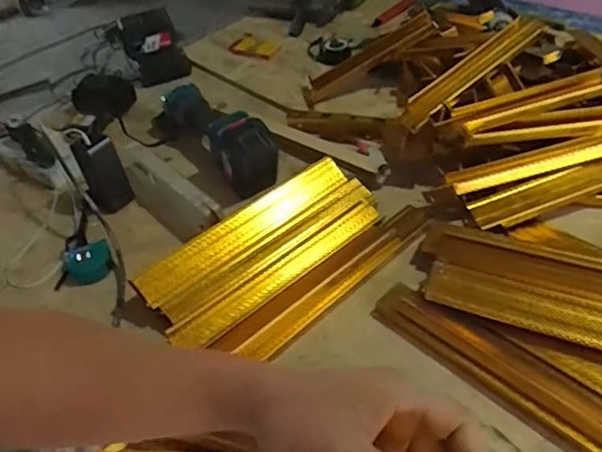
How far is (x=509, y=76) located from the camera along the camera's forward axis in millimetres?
927

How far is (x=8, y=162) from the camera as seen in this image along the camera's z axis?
1.09m

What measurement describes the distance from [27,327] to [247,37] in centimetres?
110.8

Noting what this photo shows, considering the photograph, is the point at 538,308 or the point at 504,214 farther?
the point at 504,214

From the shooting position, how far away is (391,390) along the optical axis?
0.29 m

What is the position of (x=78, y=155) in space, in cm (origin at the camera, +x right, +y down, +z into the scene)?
(-37.1, -11.7, 92.1)

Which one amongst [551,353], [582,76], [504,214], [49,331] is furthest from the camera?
[582,76]

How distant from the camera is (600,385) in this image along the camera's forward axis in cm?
58.8

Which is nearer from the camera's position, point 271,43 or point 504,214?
point 504,214

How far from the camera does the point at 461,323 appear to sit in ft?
2.17

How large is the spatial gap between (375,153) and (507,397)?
0.44 metres

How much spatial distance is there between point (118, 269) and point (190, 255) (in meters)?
0.16

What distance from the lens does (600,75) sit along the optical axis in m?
0.87

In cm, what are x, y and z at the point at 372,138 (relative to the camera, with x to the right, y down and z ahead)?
(12.8, -15.7, 99.2)

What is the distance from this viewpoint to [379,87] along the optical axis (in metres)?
1.09

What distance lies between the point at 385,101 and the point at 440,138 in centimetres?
23.6

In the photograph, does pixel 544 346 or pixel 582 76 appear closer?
pixel 544 346

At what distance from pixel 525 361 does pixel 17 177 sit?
37.21 inches

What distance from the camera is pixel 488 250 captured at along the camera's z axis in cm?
71.0

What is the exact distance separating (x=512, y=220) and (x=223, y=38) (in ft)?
2.90

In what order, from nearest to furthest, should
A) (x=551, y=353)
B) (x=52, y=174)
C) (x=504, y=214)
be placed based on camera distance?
(x=551, y=353), (x=504, y=214), (x=52, y=174)

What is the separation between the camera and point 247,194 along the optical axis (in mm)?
919

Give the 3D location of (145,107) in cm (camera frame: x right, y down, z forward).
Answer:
(-34.4, -26.2, 122.5)
